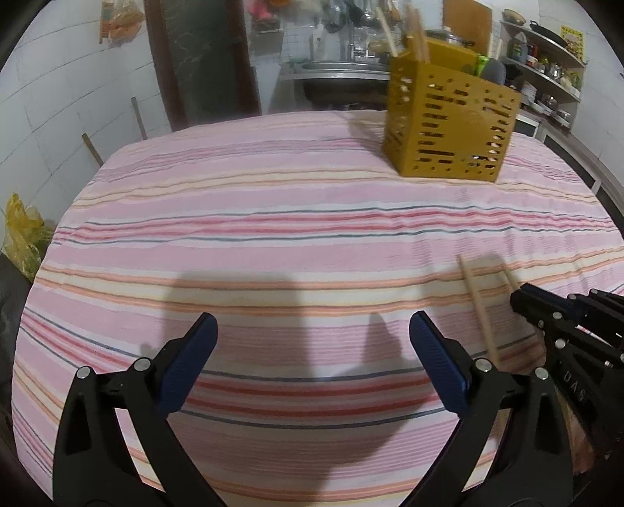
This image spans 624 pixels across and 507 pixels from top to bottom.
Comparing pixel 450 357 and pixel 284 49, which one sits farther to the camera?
pixel 284 49

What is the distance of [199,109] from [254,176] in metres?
1.509

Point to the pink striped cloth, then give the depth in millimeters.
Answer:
(272, 241), 186 millimeters

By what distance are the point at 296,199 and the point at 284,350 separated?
135mm

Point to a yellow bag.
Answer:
(23,234)

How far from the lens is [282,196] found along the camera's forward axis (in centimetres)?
22.2

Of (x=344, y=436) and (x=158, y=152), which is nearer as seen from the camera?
(x=344, y=436)

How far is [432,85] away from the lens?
0.168 meters

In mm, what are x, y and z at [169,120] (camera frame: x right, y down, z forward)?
(-992, -891, 1287)

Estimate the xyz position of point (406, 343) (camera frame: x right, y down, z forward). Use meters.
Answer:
(0.058, 0.057, 0.131)

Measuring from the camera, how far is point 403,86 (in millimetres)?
193

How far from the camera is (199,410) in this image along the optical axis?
4.12 inches

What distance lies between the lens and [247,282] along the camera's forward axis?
0.163 meters

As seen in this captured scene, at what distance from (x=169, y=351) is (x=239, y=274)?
9.4cm

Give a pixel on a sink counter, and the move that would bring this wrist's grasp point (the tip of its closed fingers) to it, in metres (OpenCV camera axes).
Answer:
(335, 72), offset (0.092, -0.726, 0.626)

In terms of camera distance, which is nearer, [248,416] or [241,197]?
[248,416]

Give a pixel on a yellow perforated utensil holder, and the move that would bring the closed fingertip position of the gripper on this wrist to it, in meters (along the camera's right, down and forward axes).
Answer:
(448, 128), offset (0.143, -0.160, 0.069)

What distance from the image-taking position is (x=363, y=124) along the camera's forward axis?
329 mm

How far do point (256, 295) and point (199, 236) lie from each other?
80 millimetres

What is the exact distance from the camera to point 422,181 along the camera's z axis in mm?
234

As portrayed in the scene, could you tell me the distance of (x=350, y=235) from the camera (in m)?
0.189
